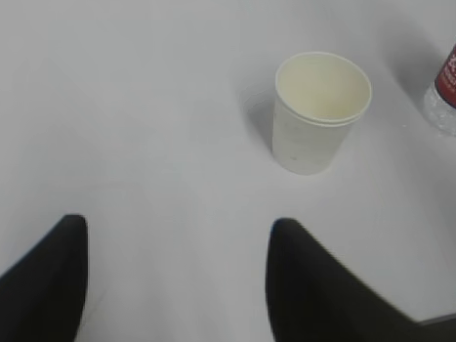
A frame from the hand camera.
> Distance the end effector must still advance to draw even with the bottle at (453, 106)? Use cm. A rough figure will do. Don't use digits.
Twenty-six centimetres.
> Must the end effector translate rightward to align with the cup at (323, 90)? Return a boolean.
True
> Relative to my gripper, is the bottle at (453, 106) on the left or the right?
Right.
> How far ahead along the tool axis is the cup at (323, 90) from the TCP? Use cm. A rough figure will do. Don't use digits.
Twenty-four centimetres.
